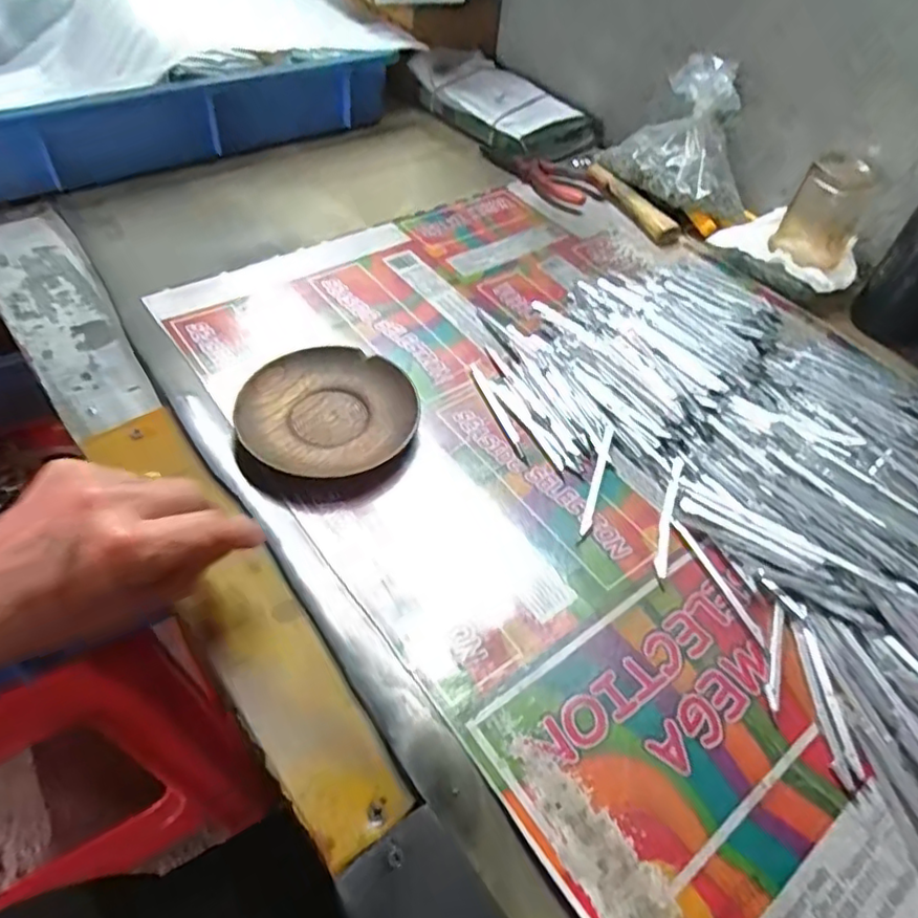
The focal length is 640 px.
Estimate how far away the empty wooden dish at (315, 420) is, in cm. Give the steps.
Endpoints: (232, 413), (420, 413)
True span: about 12.5 cm
Span in pixels = 420 - 232 = 188 px
Distance from the camera = focal length * true span / span in pixels = 640 * 12.5 / 188 = 42.6 cm
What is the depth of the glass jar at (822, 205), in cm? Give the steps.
Endpoints: (859, 158), (799, 266)
True span: about 10.7 cm
Span in pixels = sqrt((859 - 799)^2 + (266 - 158)^2) = 124 px
Distance from the camera = focal length * true span / span in pixels = 640 * 10.7 / 124 = 55.2 cm
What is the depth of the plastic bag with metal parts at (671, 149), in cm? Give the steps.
Endpoints: (714, 54), (714, 222)
True span: about 16.2 cm
Span in pixels = 222 - 54 = 168 px
Distance from the camera = focal length * true span / span in pixels = 640 * 16.2 / 168 = 61.7 cm
